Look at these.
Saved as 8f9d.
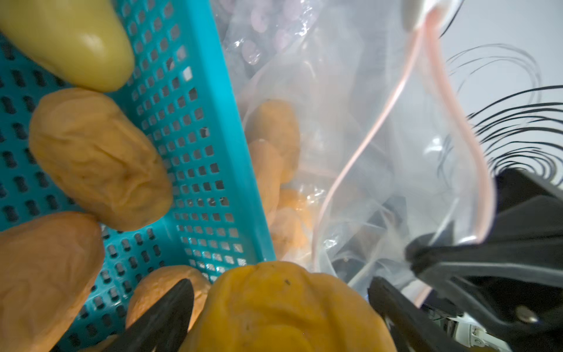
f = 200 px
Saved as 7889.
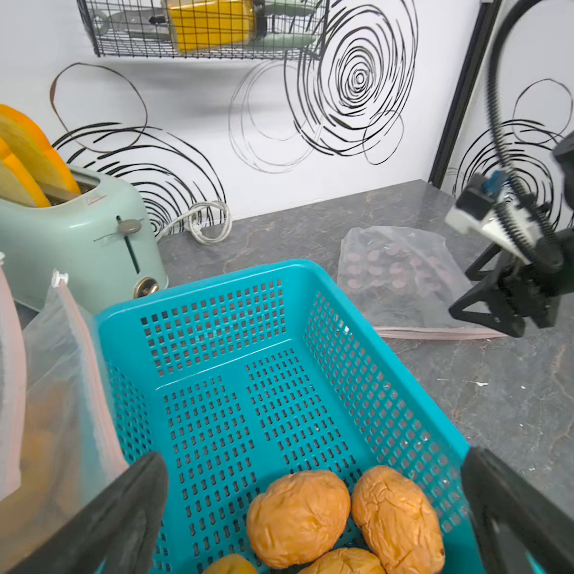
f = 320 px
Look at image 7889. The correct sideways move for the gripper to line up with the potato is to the right.
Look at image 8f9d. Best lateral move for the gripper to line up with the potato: left.
